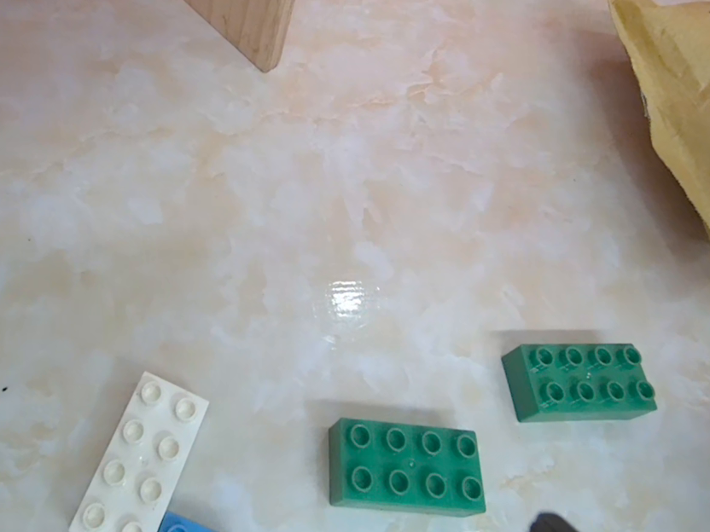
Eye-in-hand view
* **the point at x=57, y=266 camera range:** 26.8 cm
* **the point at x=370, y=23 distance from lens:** 41.1 cm
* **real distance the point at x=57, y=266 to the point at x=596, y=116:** 36.9 cm
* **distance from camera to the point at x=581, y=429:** 32.0 cm
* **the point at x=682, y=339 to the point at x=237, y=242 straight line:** 25.6 cm
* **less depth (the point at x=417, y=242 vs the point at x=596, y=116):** the point at x=417, y=242
